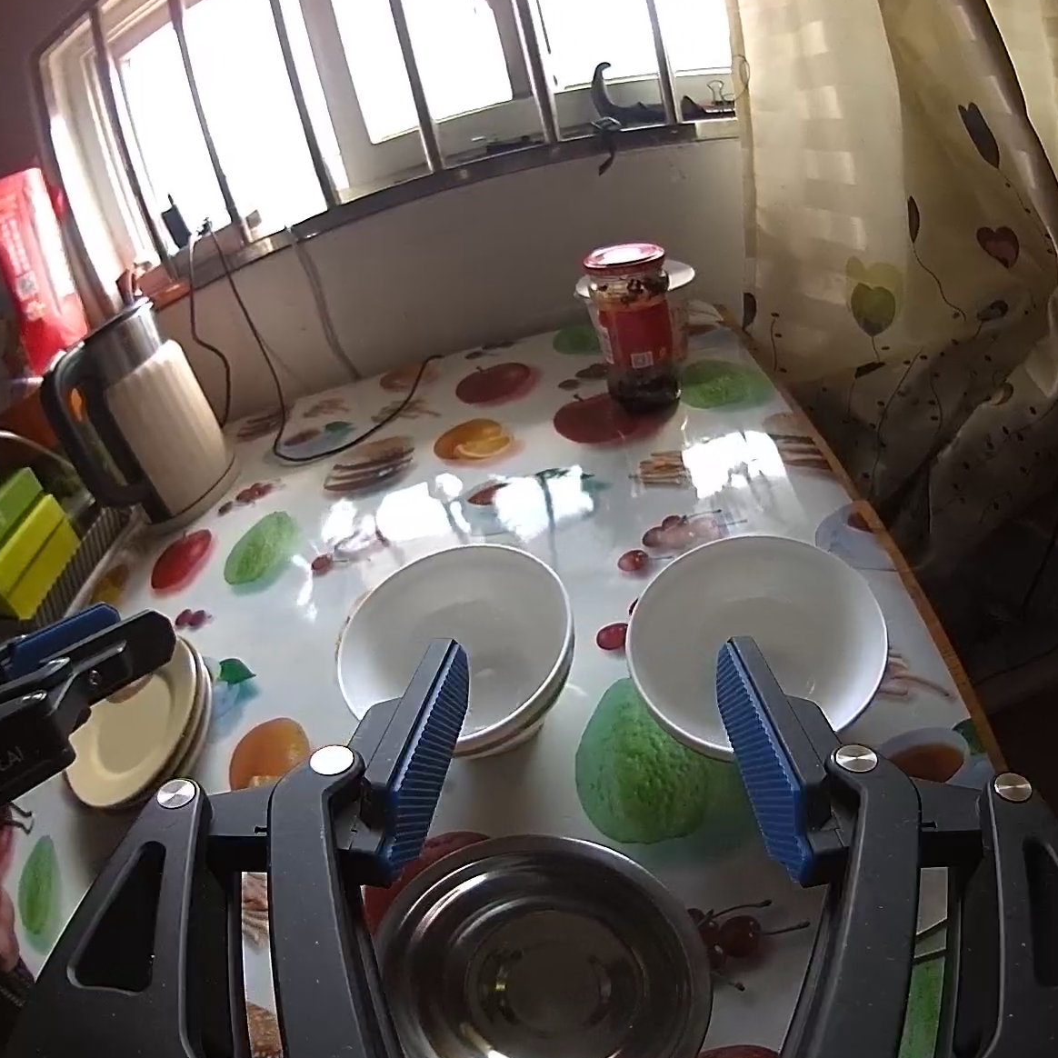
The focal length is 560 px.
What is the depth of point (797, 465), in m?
0.38
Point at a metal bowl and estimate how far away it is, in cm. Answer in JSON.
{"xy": [535, 951], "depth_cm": 17.9}
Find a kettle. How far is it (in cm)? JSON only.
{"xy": [146, 409], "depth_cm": 43.2}
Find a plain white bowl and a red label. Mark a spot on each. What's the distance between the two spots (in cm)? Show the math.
Plain white bowl: at (808, 610), depth ≈ 24.2 cm
Red label: at (642, 335), depth ≈ 43.4 cm
Difference in the image plane ≈ 19.4 cm
Depth difference = 43.4 − 24.2 = 19.2 cm
Straight-line distance = √(difference in the image plane² + depth difference²) = √(19.4² + 19.2²) = 27.3 cm
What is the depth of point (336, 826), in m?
0.07
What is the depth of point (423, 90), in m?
0.49
